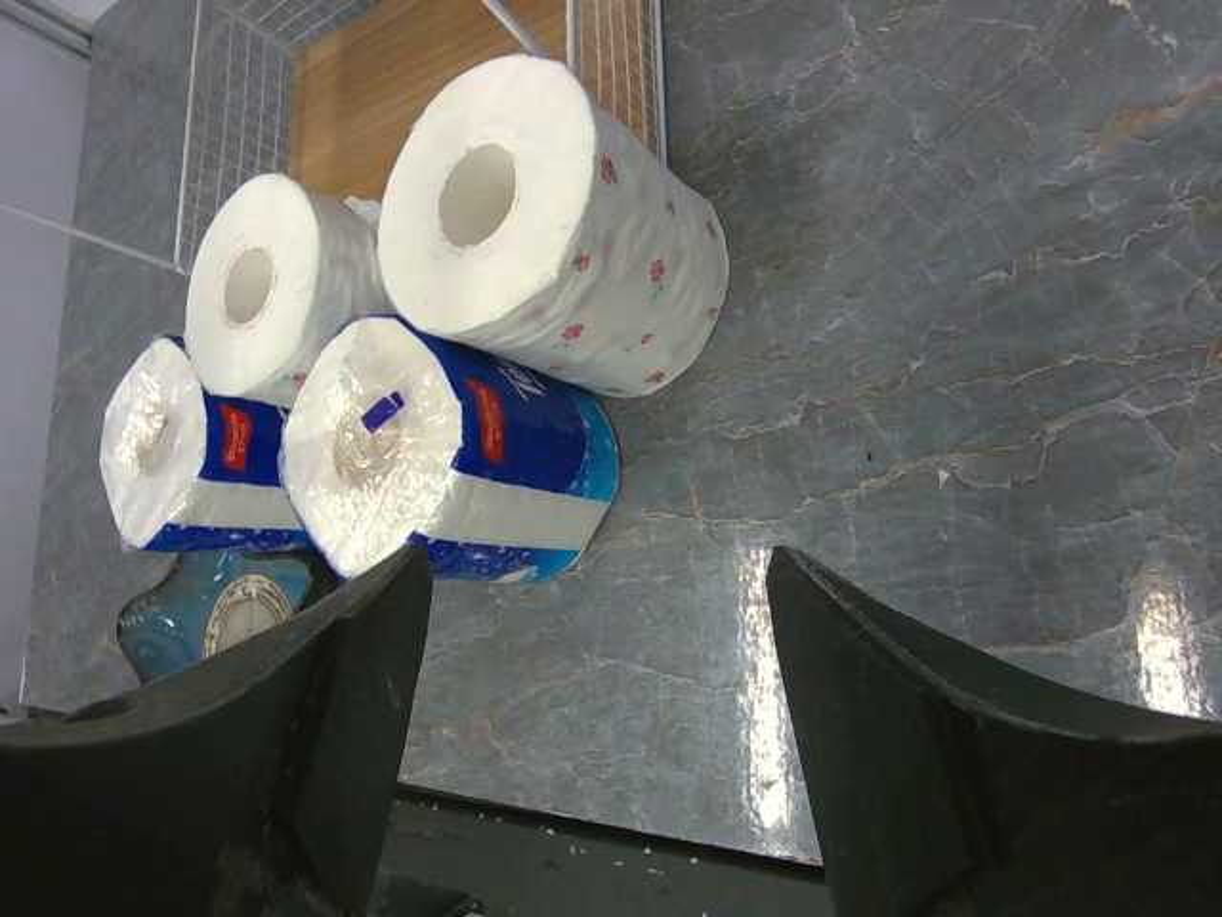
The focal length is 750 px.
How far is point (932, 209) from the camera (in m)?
0.30
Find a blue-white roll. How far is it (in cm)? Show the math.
Location: (188, 459)
Edge pixels: (173, 340), (211, 546)
Size in the image = sqrt((211 - 173)^2 + (546 - 340)^2) = 209 px
Physical size: about 11.0 cm
Distance from the camera = focal length * physical size / size in the image = 750 * 11.0 / 209 = 39.5 cm
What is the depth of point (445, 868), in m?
0.39
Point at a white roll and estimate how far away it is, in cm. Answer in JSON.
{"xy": [541, 243], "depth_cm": 25.8}
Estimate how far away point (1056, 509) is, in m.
0.27
